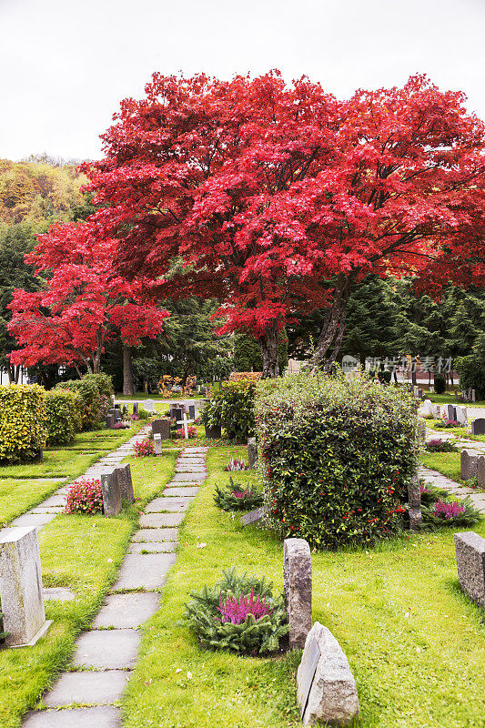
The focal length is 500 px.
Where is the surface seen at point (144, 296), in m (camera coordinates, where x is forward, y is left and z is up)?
(13.80, 2.69, 1.86)

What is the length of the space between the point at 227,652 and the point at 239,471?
580 centimetres

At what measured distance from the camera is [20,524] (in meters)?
6.80

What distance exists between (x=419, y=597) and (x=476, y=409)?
18743 millimetres

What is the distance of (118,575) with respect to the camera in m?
5.04

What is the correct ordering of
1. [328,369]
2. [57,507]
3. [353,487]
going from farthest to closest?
1. [328,369]
2. [57,507]
3. [353,487]

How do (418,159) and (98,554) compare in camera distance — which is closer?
(98,554)

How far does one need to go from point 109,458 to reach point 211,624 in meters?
8.63

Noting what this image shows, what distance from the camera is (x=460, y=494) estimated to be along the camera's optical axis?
7605 millimetres

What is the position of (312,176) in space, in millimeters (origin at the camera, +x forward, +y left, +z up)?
(11688, -1624, 4354)

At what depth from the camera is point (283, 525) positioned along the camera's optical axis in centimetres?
564

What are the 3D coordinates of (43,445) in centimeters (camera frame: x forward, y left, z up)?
(1277, 505, -206)

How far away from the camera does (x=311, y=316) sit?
28.2 metres

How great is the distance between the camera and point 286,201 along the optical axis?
980 centimetres

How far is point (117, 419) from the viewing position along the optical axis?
17.7m

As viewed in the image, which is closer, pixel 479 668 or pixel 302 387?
pixel 479 668

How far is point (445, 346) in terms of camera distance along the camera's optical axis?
88.2ft

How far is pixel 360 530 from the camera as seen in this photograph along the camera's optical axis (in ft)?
17.8

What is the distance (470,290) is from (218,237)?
1871cm

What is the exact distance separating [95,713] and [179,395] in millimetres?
26042

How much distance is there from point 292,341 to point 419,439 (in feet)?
79.7

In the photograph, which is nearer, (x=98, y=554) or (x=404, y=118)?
(x=98, y=554)

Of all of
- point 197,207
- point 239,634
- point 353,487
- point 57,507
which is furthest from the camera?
point 197,207
